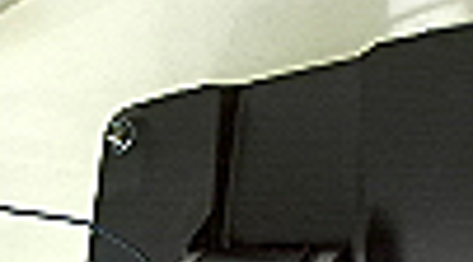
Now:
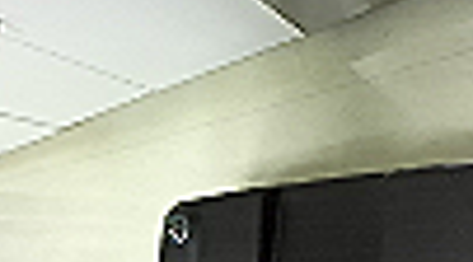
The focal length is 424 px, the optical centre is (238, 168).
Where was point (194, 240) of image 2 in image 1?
[139, 148]
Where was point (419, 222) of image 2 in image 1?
[403, 91]
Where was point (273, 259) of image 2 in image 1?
[232, 161]
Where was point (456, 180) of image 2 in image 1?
[445, 41]
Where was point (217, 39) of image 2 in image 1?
out of view
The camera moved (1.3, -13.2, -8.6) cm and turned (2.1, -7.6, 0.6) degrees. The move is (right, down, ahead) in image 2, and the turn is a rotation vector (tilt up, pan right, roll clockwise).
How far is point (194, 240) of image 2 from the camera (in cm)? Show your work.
Match in image 1: (139, 148)
Lens distortion: small
With the camera's turn undone = (139, 148) rotated by (-2.1, 7.6, -0.6) degrees = (197, 165)
Parallax in y = 165 - 240 = -75 px
Pixels from centre = 165 - 168 = -3 px
Depth = (focal length × move down - pixels from centre × move ahead) / parallax = (424 × (-13.2) - (-3) × (-8.6)) / (-75) = (-5596.8 - 25.8) / (-75) = -5622.6 / (-75) = 75.0 cm
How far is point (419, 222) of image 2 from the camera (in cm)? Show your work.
Match in image 1: (403, 91)
Lens distortion: small
With the camera's turn undone = (403, 91) rotated by (-2.1, 7.6, -0.6) degrees = (470, 100)
Parallax in y = 100 - 222 = -122 px
Pixels from centre = 100 - 168 = -68 px
Depth = (focal length × move down - pixels from centre × move ahead) / parallax = (424 × (-13.2) - (-68) × (-8.6)) / (-122) = (-5596.8 - 584.8) / (-122) = -6181.6 / (-122) = 50.7 cm
